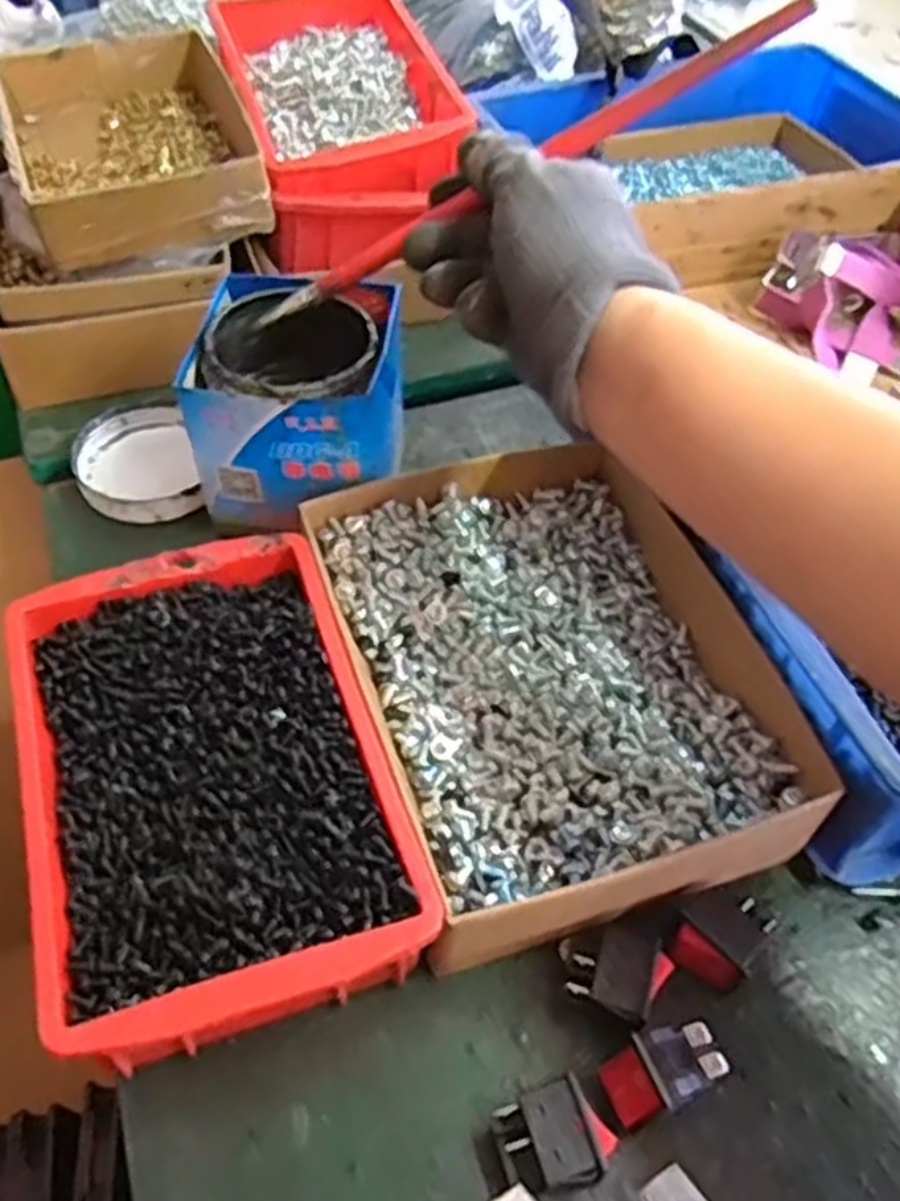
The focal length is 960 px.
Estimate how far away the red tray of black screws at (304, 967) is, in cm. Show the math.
Edge pixels: (112, 567), (264, 1024)
Real span ≈ 19.2 cm
Apparent span = √((264 − 112)² + (1024 − 567)²) = 482 px
Depth = focal length × real span ÷ apparent span = 960 × 19.2 ÷ 482 = 38.2 cm
